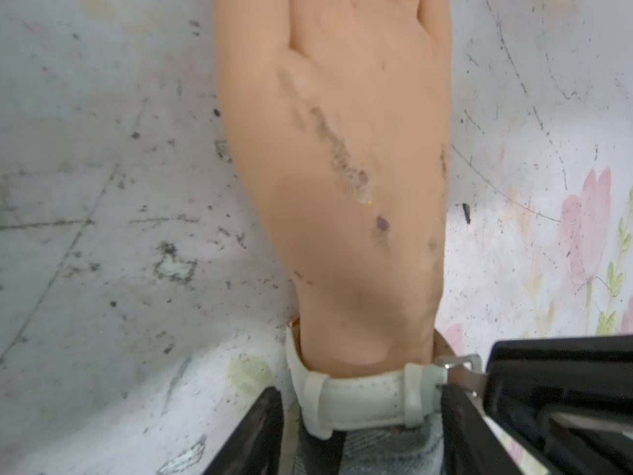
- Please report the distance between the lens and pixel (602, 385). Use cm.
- That's 6.9 centimetres.
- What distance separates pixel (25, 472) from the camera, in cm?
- Estimated at 10.2 centimetres.
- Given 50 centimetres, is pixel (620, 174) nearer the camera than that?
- Yes
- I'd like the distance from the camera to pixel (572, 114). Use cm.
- Looks like 21.8 centimetres.
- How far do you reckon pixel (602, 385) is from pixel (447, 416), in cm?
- roughly 3.7 centimetres
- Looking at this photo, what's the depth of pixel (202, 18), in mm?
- Looks like 100 millimetres.
